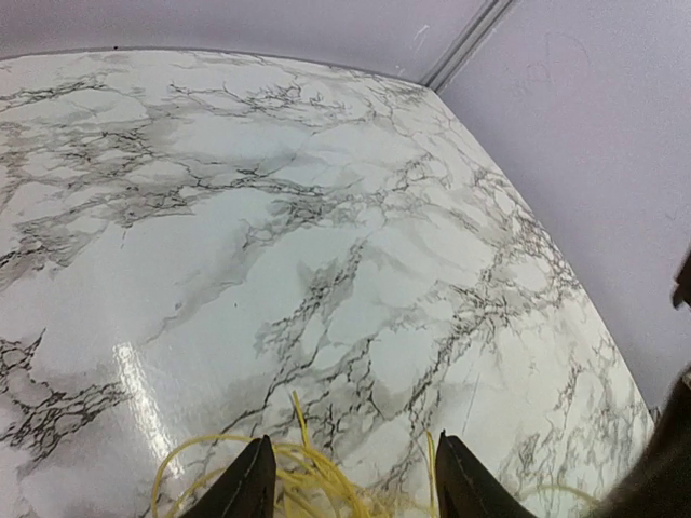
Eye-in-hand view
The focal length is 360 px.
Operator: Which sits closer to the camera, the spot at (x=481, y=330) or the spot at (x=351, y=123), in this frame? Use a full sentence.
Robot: From the camera's viewpoint, the closer of the spot at (x=481, y=330) and the spot at (x=351, y=123) is the spot at (x=481, y=330).
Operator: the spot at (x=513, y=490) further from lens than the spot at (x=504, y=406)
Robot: No
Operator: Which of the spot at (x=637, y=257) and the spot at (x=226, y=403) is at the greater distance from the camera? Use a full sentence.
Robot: Given the spot at (x=637, y=257) and the spot at (x=226, y=403), the farther one from the lens is the spot at (x=637, y=257).
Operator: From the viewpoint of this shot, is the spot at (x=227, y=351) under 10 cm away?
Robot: No
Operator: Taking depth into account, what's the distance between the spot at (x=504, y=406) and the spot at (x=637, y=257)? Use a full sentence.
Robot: The Euclidean distance from the spot at (x=504, y=406) to the spot at (x=637, y=257) measures 38.8 cm.
